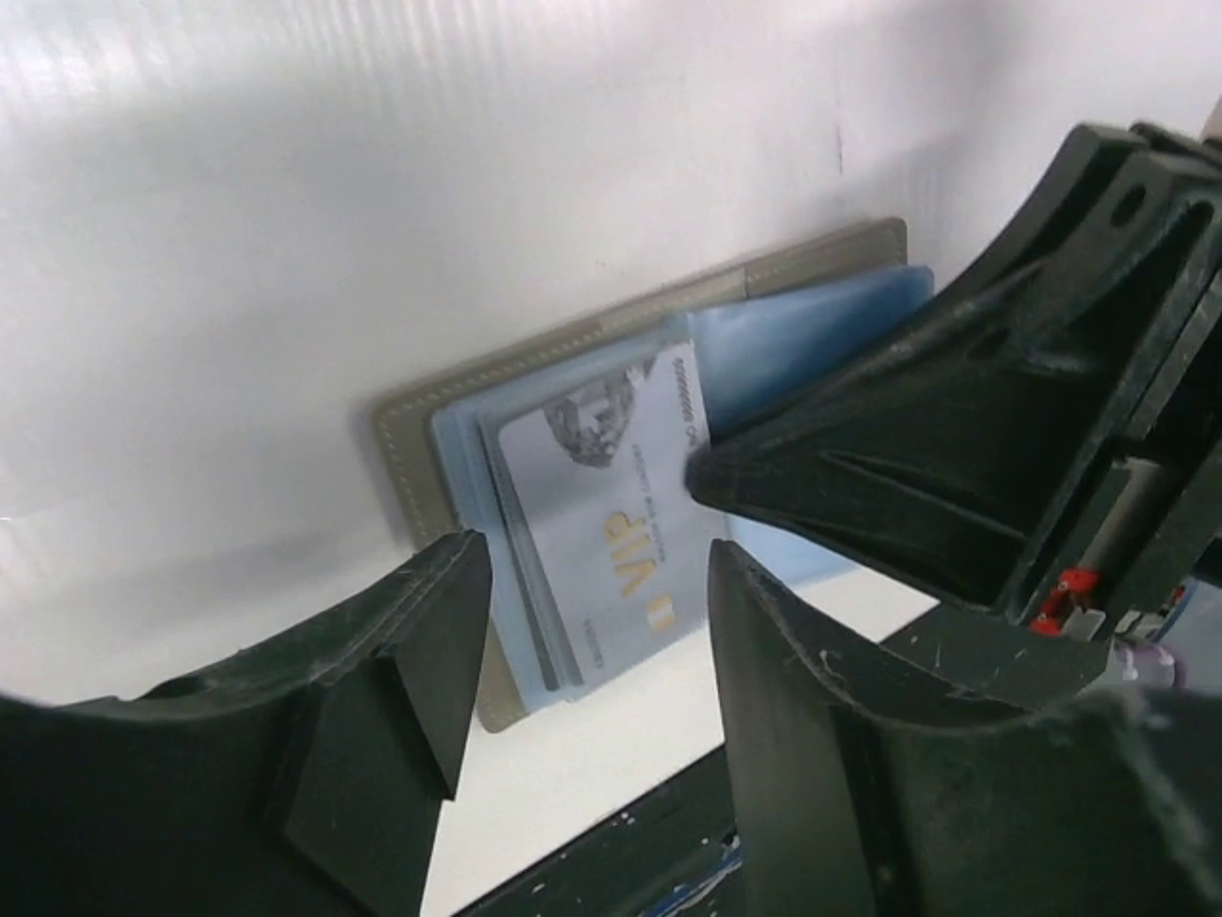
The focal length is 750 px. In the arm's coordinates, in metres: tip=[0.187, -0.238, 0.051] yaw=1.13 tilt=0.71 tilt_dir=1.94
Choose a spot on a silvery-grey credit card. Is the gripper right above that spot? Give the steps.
Silvery-grey credit card: at (596, 459)
Going straight down, the gripper lands at: (528, 487)
Gap right in the image ≈ 0.017 m
Gap up in the image ≈ 0.004 m
Image right, in the arm's axes = (cos(yaw), sin(yaw)) = (cos(1.13), sin(1.13)) = (0.427, 0.904)
Image up, in the arm's axes = (-sin(yaw), cos(yaw)) = (-0.904, 0.427)
Move = gap right · image right + gap up · image up = 0.017 · (0.427, 0.904) + 0.004 · (-0.904, 0.427) = (0.004, 0.017) m
Goal = tip + move = (0.187, -0.238) + (0.004, 0.017) = (0.191, -0.221) m
Distance to move = √(0.004² + 0.017²) = 0.017 m
Lined up (within 0.02 m)? 0.017 < 0.02, so yes
